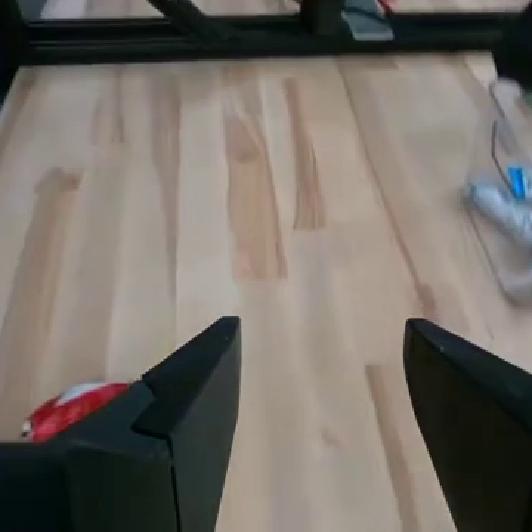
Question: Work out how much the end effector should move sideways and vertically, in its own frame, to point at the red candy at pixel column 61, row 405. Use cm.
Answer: It's 15.0 centimeters left and 12.7 centimeters down.

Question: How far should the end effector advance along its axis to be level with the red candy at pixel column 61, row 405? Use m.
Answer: Approximately 0.145 meters.

